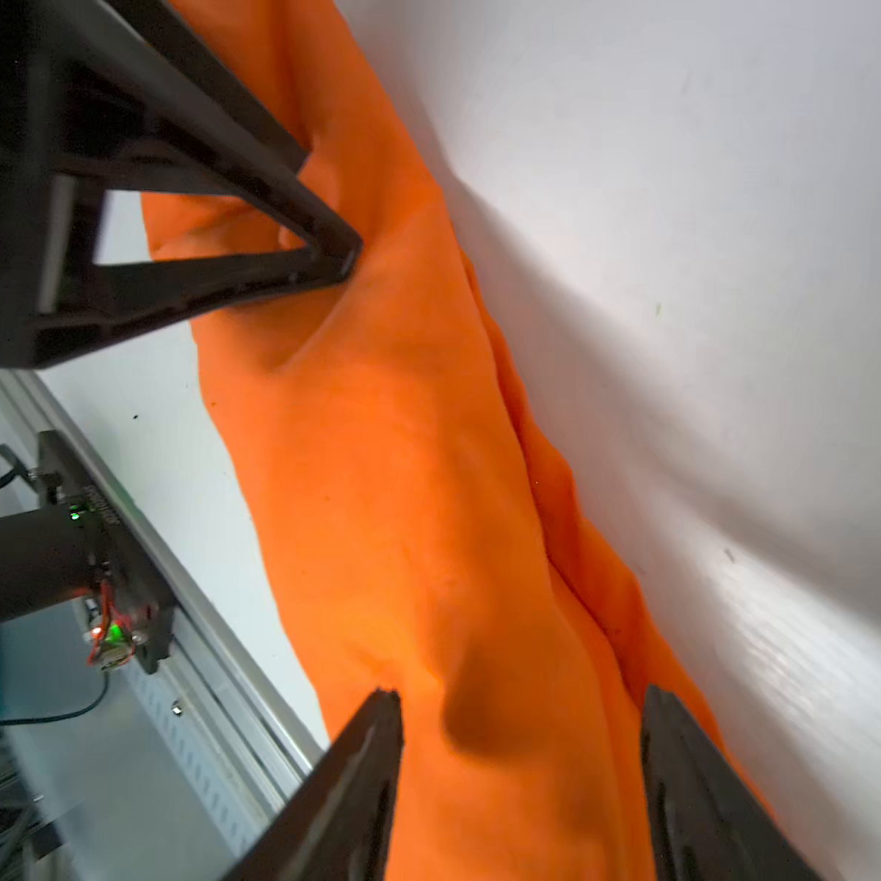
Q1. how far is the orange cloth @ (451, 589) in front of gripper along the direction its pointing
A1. 1.0 inches.

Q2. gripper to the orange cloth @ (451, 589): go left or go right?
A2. Left.

